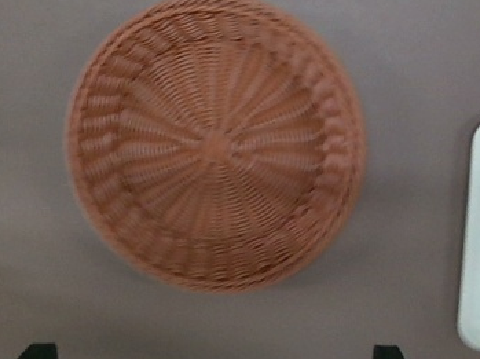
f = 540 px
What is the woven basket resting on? The basket is on a plain, flat surface.
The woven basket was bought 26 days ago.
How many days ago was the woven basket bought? It was bought 26 days ago.
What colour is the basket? The basket is orange-brown.
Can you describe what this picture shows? A round, empty woven basket is seen from above on a plain greyish surface, with part of a white object at the right edge and two dark gripper tips at the bottom.
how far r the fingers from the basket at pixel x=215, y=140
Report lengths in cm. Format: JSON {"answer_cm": 40.9}
